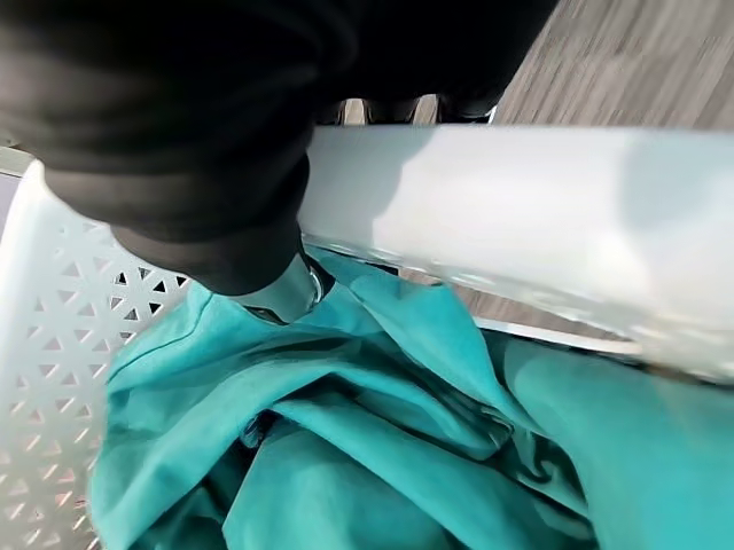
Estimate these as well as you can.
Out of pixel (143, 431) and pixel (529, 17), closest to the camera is pixel (529, 17).
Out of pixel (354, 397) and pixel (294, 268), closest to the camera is pixel (294, 268).
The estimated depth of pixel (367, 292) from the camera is 10.6 centimeters.
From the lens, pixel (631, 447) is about 8.0 centimeters away.
